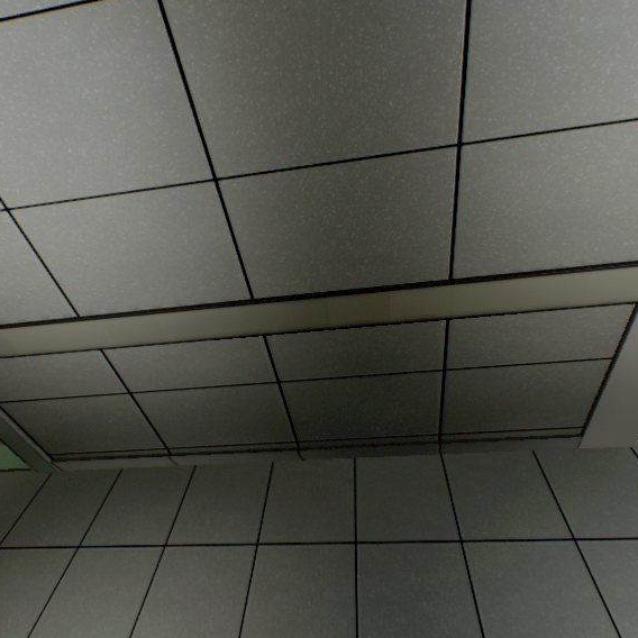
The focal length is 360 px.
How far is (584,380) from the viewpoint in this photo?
166 centimetres

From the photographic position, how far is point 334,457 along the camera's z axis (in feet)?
6.94

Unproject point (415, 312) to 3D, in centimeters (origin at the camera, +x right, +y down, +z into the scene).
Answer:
(40, -2, 147)

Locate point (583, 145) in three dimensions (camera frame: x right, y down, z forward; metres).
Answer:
(0.83, -0.54, 1.12)

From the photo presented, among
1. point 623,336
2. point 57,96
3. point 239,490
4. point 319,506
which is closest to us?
point 57,96

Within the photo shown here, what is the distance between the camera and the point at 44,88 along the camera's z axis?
3.81 feet

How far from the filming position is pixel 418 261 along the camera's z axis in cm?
139

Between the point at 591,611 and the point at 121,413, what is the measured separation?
2.39 metres

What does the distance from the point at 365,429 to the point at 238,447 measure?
30.7 inches

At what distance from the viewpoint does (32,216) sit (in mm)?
1403

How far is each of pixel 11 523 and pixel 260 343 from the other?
1.93 m

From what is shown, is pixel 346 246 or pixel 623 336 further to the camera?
pixel 623 336

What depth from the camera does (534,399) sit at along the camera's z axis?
1.76 meters

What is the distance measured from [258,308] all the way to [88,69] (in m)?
0.91

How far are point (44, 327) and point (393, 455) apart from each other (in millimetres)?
1883

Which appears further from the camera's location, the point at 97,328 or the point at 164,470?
the point at 164,470

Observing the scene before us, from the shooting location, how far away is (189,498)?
2069mm

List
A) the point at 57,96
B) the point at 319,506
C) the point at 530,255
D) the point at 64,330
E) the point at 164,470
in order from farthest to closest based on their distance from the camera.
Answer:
the point at 164,470, the point at 319,506, the point at 64,330, the point at 530,255, the point at 57,96

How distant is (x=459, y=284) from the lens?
1380 mm

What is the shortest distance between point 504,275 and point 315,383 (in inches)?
38.8

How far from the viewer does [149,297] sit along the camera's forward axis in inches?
62.0

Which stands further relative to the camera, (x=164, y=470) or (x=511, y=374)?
(x=164, y=470)

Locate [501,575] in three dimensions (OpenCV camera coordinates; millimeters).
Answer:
(801, 1126, 1502)
